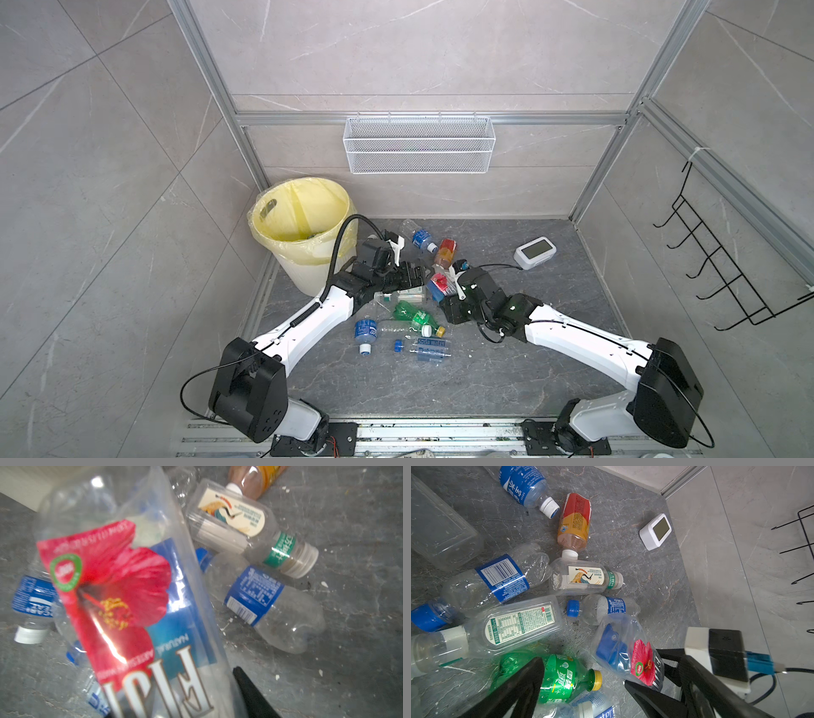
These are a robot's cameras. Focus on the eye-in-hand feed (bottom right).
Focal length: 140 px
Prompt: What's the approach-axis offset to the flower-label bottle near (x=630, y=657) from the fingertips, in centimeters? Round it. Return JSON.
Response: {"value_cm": 4}

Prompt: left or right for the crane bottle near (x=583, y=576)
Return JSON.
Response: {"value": "left"}

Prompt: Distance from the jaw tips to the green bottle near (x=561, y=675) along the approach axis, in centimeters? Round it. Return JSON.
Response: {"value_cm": 7}

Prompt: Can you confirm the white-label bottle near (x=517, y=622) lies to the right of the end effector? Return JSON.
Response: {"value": false}

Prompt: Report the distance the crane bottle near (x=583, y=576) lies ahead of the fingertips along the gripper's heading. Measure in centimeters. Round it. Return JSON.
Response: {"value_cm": 17}

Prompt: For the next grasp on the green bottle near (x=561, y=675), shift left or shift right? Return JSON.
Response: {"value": "left"}

